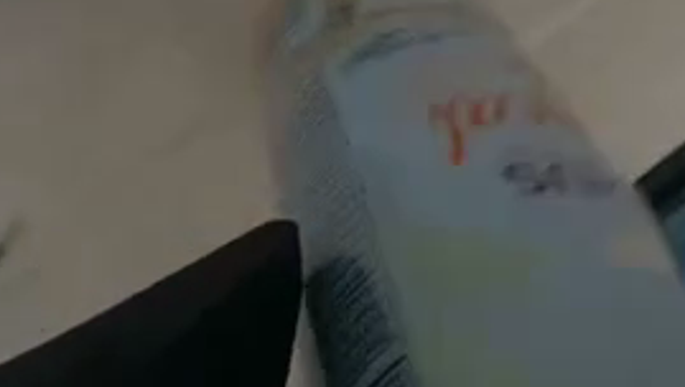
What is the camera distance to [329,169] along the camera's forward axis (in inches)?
4.48

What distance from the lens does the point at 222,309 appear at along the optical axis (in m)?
0.081

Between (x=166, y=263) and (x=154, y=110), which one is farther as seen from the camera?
(x=166, y=263)

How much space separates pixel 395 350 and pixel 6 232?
150mm

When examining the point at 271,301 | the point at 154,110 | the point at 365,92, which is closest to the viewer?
the point at 271,301

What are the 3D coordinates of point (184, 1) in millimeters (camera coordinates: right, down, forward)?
(-33, -42, 184)

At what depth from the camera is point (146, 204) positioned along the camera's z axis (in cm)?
21.3

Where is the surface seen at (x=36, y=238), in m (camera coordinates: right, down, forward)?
(-0.071, 0.010, 0.213)

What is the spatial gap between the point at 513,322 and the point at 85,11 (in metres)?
0.134

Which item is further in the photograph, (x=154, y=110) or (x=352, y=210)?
(x=154, y=110)

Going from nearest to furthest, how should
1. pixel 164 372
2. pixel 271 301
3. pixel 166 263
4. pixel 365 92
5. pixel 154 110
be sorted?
pixel 164 372
pixel 271 301
pixel 365 92
pixel 154 110
pixel 166 263

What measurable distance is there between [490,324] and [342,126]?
46 millimetres

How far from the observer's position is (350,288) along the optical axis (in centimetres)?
9.7

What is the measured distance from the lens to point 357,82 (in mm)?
124

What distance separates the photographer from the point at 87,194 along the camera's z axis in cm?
20.8

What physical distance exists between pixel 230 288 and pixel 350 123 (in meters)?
0.039

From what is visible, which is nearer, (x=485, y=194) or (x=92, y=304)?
(x=485, y=194)

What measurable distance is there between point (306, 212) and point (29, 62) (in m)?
0.098

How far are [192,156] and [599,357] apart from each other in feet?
0.483

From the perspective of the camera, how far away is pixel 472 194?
0.095m

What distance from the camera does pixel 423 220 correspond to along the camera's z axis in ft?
0.311

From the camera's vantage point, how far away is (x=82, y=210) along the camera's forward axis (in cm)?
21.0

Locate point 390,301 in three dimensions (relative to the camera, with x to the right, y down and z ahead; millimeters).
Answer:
(6, 11, 90)
